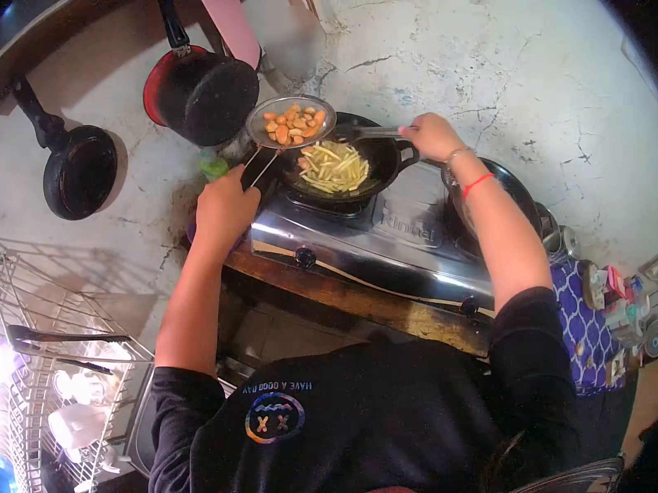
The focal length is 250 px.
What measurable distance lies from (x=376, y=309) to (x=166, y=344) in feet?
1.512

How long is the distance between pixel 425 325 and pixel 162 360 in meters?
0.573

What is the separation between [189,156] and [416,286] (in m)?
0.652

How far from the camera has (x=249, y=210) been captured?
0.324 meters

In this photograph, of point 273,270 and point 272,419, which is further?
point 273,270

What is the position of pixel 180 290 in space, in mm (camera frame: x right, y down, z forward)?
(-178, 53, 264)

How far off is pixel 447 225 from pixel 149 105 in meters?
0.714

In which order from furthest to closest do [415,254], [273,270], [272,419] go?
1. [273,270]
2. [415,254]
3. [272,419]

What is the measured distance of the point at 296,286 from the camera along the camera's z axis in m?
0.619

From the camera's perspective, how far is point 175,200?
1.897ft

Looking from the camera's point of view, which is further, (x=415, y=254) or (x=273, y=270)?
(x=273, y=270)

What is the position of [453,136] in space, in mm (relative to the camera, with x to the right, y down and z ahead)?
(195, -171, 330)

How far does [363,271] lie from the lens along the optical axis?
22.06 inches

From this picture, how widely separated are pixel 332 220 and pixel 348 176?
0.110m

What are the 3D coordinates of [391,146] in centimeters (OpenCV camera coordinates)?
(14.9, -23.3, 54.8)

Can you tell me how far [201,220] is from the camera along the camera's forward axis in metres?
0.283

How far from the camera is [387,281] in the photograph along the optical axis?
0.558 meters

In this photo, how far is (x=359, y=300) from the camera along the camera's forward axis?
1.923ft

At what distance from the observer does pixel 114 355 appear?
302mm

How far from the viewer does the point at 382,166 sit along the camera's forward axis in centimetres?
55.0

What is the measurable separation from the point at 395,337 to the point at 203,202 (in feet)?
1.611

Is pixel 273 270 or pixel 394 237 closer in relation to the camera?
pixel 394 237

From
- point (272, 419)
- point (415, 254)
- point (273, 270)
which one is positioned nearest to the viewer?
point (272, 419)
